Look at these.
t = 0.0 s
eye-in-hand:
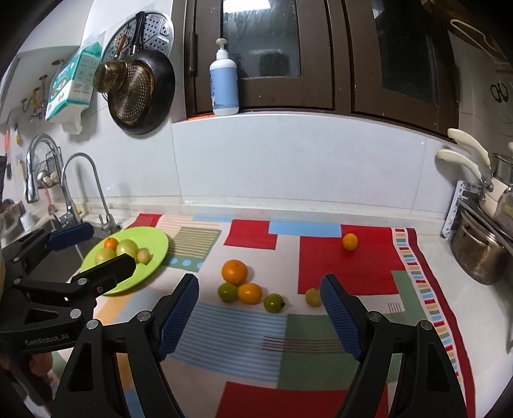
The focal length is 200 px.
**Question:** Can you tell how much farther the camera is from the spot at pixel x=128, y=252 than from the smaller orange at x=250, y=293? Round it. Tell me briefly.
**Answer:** By about 6 cm.

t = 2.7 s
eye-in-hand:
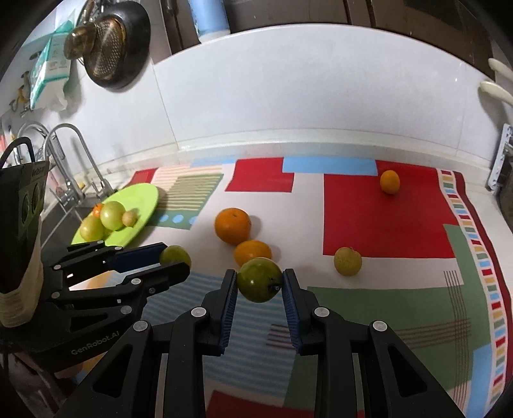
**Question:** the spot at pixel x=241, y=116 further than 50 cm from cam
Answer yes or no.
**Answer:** no

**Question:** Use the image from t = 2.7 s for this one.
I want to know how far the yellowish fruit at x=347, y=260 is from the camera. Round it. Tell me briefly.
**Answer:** Estimated at 16 cm.

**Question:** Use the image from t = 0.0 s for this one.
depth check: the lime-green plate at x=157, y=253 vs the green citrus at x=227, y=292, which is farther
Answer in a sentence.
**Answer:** It would be the lime-green plate.

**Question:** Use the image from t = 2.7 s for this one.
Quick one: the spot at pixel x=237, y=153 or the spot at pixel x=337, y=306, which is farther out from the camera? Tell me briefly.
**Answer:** The spot at pixel x=237, y=153, by depth.

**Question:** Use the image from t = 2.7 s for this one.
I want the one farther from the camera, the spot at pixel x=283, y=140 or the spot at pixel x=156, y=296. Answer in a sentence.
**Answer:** My answer is the spot at pixel x=283, y=140.

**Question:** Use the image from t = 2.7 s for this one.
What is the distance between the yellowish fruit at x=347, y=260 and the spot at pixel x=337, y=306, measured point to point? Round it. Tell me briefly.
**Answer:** 4 cm or so.

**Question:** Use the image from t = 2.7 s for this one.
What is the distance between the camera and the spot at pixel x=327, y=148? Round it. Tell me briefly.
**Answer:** 30 cm, roughly.

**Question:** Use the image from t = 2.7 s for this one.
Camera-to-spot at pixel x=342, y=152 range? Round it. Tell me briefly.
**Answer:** Close to 30 cm.

